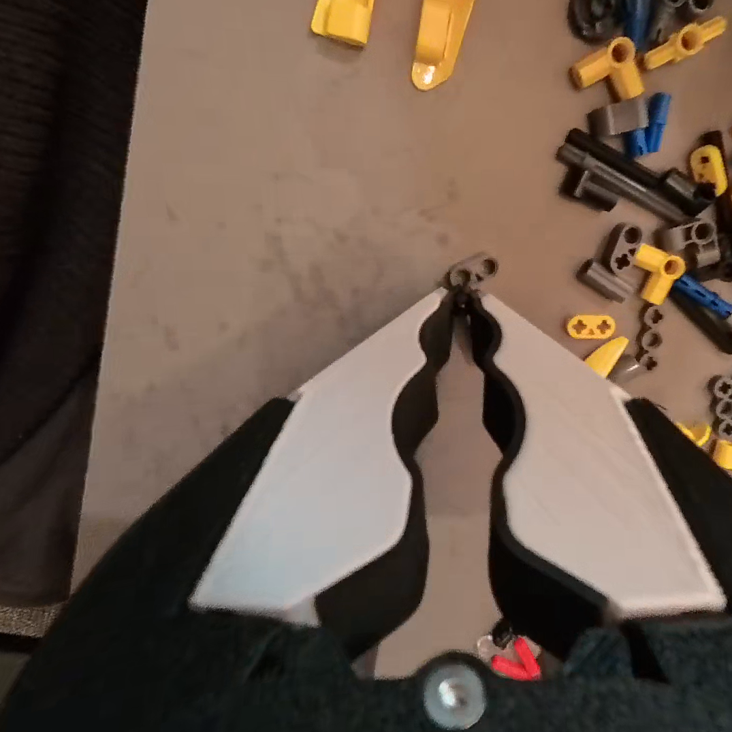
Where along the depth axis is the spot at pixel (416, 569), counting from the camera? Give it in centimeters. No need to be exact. 7 cm
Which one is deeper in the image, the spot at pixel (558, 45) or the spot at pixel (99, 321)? The spot at pixel (99, 321)
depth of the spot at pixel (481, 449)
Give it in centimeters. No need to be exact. 18 cm
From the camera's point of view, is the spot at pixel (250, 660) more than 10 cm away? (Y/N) N
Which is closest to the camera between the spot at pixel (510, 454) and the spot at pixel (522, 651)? The spot at pixel (510, 454)
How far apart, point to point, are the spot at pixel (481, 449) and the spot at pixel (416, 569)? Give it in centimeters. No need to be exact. 12 cm
